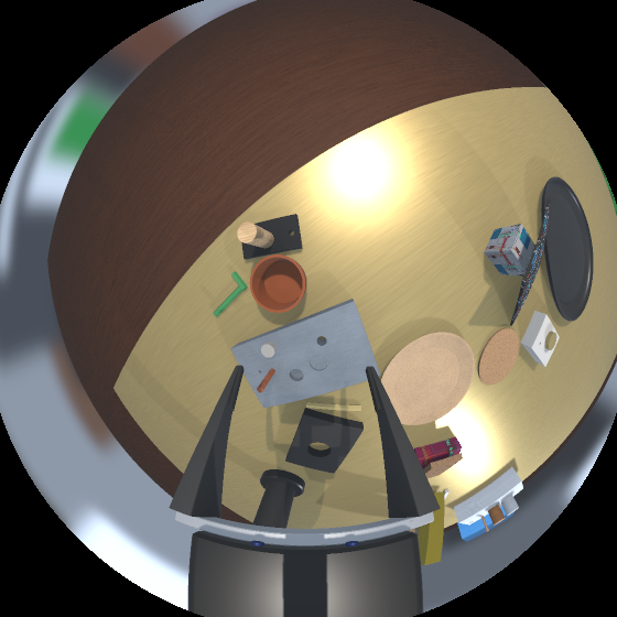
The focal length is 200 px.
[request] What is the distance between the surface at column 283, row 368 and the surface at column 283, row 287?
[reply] 4 inches
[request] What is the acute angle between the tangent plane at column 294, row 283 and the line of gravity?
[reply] 90°
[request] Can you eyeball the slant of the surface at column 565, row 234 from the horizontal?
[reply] 0°
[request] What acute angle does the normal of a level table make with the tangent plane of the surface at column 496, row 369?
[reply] 90°
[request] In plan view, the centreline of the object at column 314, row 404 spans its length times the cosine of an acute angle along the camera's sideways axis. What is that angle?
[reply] 1°
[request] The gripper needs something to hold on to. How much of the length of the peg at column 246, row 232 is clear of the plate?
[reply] 2 inches
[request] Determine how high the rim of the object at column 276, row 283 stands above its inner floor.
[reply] 1 inch
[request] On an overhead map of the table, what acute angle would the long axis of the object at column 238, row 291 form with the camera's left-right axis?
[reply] 40°
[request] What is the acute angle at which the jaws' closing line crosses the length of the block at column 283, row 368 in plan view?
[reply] 24°
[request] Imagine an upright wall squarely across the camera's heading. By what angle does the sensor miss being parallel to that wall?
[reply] 76°
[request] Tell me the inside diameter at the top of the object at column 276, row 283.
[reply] 2 inches
